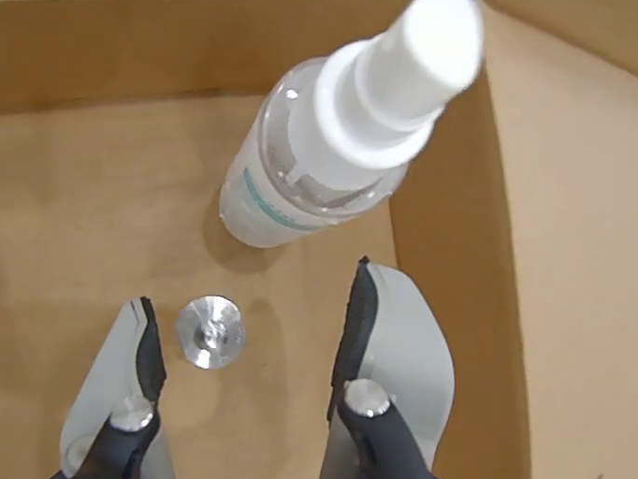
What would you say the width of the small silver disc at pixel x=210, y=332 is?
around 0.029 m
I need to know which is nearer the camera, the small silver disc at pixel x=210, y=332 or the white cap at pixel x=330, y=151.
the white cap
